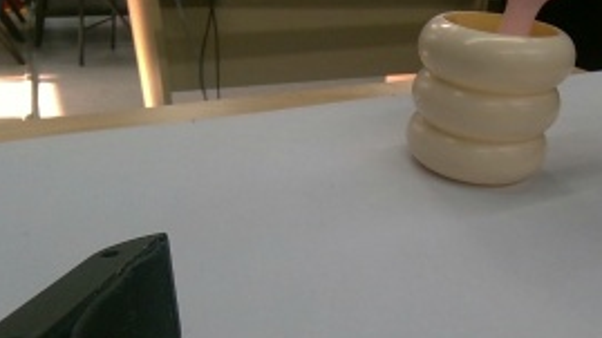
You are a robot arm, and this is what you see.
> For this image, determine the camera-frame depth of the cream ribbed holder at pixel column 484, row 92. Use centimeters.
about 30.5 cm
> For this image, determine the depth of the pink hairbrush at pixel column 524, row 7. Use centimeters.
about 31.4 cm
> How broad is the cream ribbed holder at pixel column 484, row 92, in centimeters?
about 9.7 cm
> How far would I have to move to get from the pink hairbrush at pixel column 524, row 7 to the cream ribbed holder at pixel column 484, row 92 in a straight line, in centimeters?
about 6.6 cm
